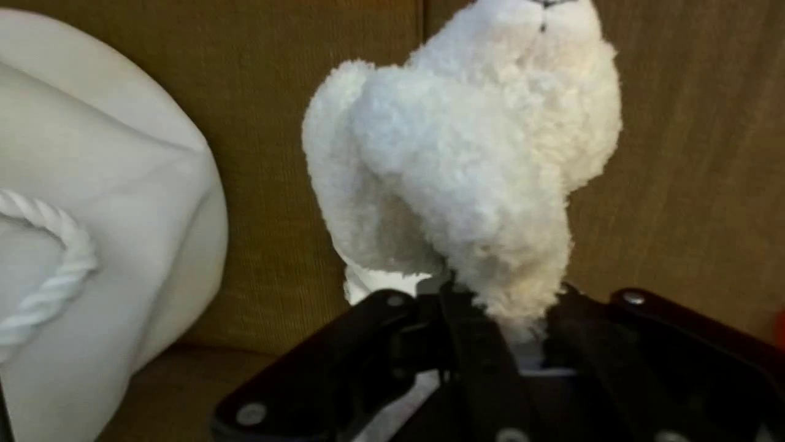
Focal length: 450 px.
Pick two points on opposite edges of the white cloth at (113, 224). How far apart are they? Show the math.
Actual size ≈ 29.2 cm
Opposite edges: (113, 50), (113, 413)
Size in pixels = 413 - 50 = 363 px
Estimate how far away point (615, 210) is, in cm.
36.7
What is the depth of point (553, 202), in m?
0.116
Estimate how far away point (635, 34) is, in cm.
31.9
